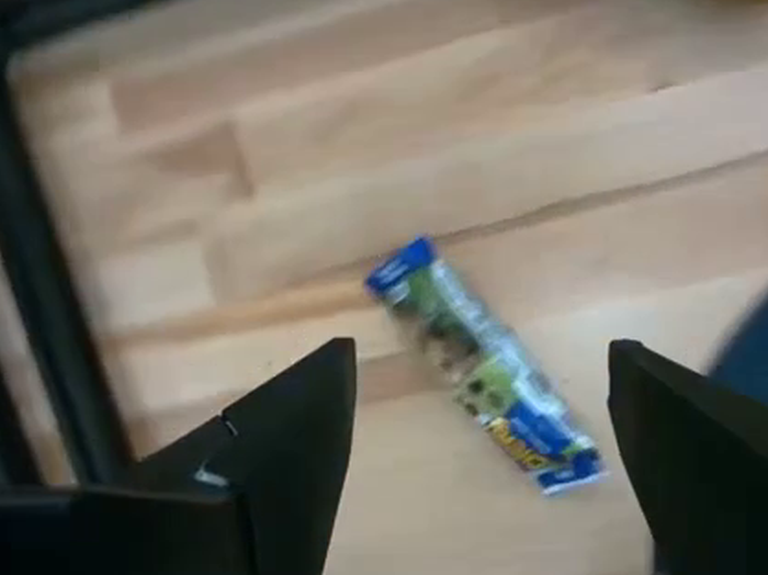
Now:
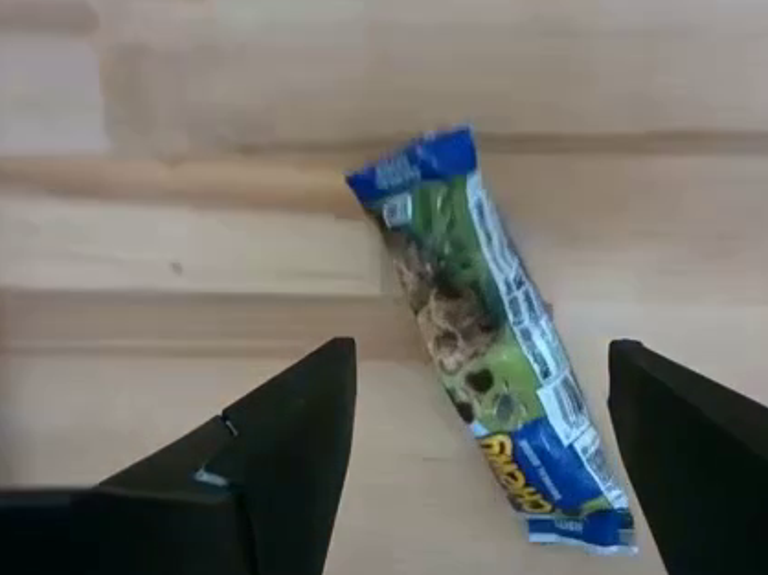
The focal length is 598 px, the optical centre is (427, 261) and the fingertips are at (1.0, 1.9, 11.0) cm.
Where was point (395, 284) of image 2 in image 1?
[409, 340]
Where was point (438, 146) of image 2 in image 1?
[412, 249]
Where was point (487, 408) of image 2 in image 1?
[485, 403]
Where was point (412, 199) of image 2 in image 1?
[408, 283]
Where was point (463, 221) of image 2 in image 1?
[436, 290]
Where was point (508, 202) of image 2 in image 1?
[465, 271]
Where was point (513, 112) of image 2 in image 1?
[454, 217]
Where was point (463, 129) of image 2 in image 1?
[422, 237]
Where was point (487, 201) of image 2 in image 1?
[449, 274]
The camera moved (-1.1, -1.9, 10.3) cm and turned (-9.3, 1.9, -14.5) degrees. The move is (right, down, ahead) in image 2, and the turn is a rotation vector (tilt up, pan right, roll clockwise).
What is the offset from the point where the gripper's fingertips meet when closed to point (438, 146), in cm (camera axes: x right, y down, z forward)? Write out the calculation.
Match in image 1: (412, 249)
Lens distortion: small
Corrected for the turn = (412, 249) rotated by (9.3, -1.9, 14.5) degrees = (408, 146)
Parallax in x = 408 − 438 = -30 px
Pixels from centre = 408 − 427 = -19 px
Depth = (focal length × move right − pixels from centre × move ahead) ÷ parallax = (598 × (-1.1) − (-19) × 10.3) ÷ (-30) = (-657.8 − (-195.7)) ÷ (-30) = -462.1 ÷ (-30) = 15.4 cm
Right of the camera = (x − centre x) × depth ÷ focal length = (438 − 427) × 15.4 ÷ 598 = 0.3 cm
Down from the camera = (y − centre y) × depth ÷ focal length = (146 − 261) × 15.4 ÷ 598 = -3.0 cm
Offset = (right, down, depth) − fingertips = (0.3, -3.0, 15.4) − (1.0, 1.9, 11.0) = (-0.7, -4.9, 4.4) cm
Would the fingertips close on that exact spot? no
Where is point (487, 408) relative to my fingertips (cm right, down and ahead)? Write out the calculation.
Match in image 1: (485, 403)
Lens distortion: small
Corrected for the turn = (485, 403) rotated by (9.3, -1.9, 14.5) degrees = (440, 311)
Parallax in y = 311 − 408 = -97 px
Pixels from centre = 311 − 261 = 50 px
Depth = (focal length × move down − pixels from centre × move ahead) ÷ parallax = (598 × (-1.9) − 50 × 10.3) ÷ (-97) = (-1136.2 − 515) ÷ (-97) = -1651.2 ÷ (-97) = 17.0 cm
Right of the camera = (x − centre x) × depth ÷ focal length = (487 − 427) × 17.0 ÷ 598 = 1.7 cm
Down from the camera = (y − centre y) × depth ÷ focal length = (408 − 261) × 17.0 ÷ 598 = 4.2 cm
Offset = (right, down, depth) − fingertips = (1.7, 4.2, 17.0) − (1.0, 1.9, 11.0) = (0.7, 2.3, 6.0) cm
Would the fingertips close on that exact spot? no
